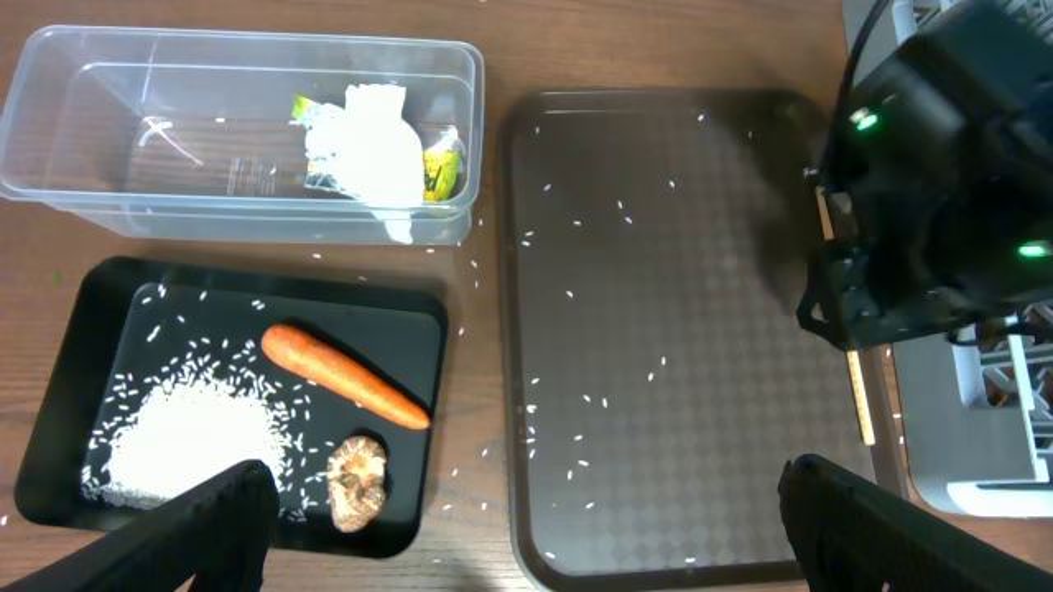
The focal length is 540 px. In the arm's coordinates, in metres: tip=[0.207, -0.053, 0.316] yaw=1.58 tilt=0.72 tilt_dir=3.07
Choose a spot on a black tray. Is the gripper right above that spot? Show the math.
Black tray: at (385, 321)
Where the gripper would land: (500, 452)
Gap right in the picture ~ -0.093 m
Gap up in the picture ~ 0.100 m
Picture right, in the arm's axes = (cos(yaw), sin(yaw)) = (cos(1.58), sin(1.58)) = (-0.009, 1.000)
Picture up, in the arm's axes = (-sin(yaw), cos(yaw)) = (-1.000, -0.009)
Move = gap right * picture right + gap up * picture up = -0.093 * (-0.009, 1.000) + 0.100 * (-1.000, -0.009) = (-0.099, -0.094) m
New position = tip + move = (0.207, -0.053) + (-0.099, -0.094) = (0.108, -0.147) m
Distance to move = sqrt((-0.099)**2 + (-0.094)**2) = 0.137 m
Lined up (within 0.02 m)? 0.137 >= 0.02, so no
